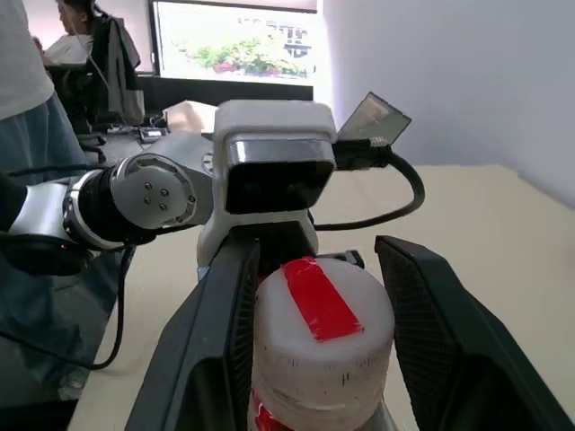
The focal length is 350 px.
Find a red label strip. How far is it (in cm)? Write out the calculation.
Pixel: (328, 316)
Edge pixels: (300, 313), (335, 289)
Size in the image = √((335 - 300)² + (313 - 289)²) = 42 px
Physical size ≈ 1.0 cm
Distance from the camera = focal length × physical size / size in the image = 350 × 1.0 / 42 = 8.3 cm
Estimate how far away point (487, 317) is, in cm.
6.6
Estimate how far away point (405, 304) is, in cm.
7.8
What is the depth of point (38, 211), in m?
0.259
